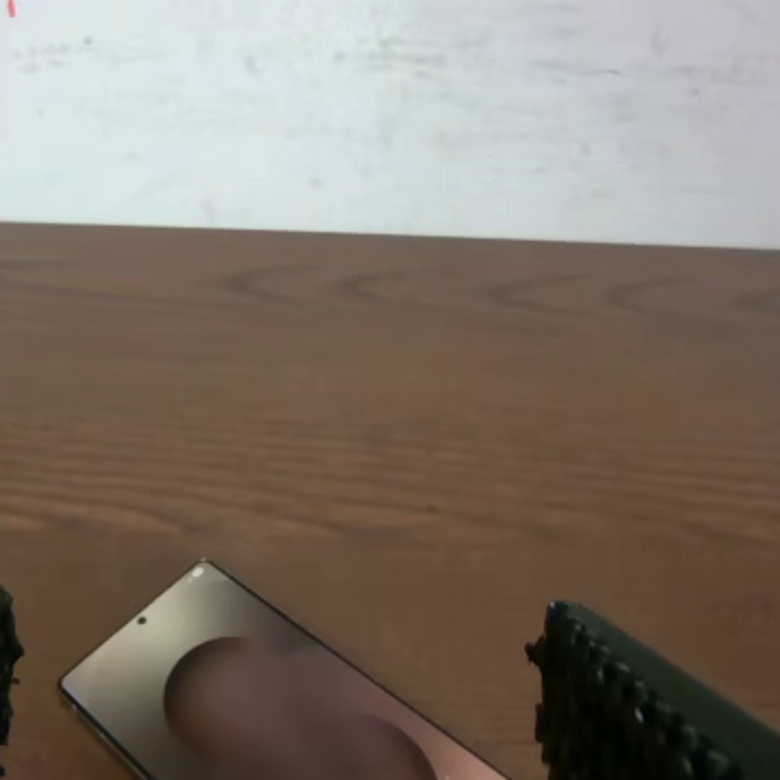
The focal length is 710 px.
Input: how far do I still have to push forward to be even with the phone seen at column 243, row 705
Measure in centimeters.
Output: 10.1 cm
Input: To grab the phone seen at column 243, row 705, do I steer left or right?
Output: left
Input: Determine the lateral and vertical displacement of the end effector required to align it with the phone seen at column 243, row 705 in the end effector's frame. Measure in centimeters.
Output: 1.7 cm left; 13.4 cm down
